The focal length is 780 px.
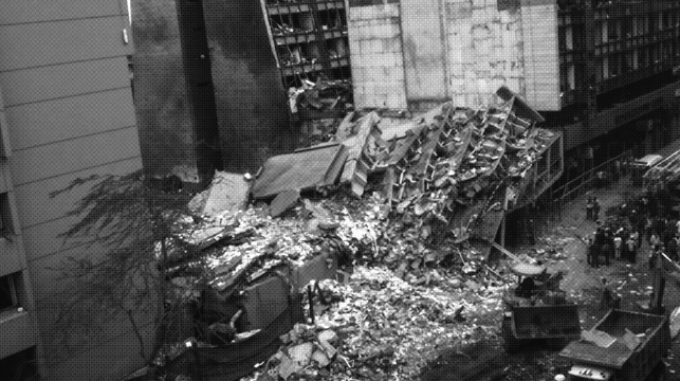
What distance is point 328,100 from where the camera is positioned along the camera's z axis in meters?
36.9

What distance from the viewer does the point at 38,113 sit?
55.1ft

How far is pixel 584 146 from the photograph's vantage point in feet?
115

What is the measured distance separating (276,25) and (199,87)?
507 cm

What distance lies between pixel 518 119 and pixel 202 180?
16.3 meters

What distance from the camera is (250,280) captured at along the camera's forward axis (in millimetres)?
20685

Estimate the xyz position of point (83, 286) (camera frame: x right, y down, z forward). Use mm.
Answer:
(-5666, 2110, 17119)

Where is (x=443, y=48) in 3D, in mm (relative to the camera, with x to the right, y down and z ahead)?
(4268, -5864, 32462)

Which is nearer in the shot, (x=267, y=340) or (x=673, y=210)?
(x=267, y=340)

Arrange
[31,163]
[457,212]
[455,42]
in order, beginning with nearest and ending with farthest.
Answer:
[31,163] → [457,212] → [455,42]

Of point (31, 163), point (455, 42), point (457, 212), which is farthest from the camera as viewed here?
point (455, 42)

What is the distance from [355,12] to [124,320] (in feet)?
68.3

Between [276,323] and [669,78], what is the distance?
113 ft

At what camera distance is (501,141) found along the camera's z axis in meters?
26.8

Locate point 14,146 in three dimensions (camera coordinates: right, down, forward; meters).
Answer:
(-6.90, -0.93, 16.40)

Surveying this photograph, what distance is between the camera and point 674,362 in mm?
17210

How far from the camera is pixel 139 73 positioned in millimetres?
38800

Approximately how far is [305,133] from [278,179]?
393 inches

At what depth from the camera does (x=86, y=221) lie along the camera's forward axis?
55.6 feet

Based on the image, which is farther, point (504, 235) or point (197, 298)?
point (504, 235)

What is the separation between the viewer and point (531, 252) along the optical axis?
25373 mm

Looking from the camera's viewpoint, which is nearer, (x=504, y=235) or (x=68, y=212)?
(x=68, y=212)

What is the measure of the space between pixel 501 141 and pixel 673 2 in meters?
21.5
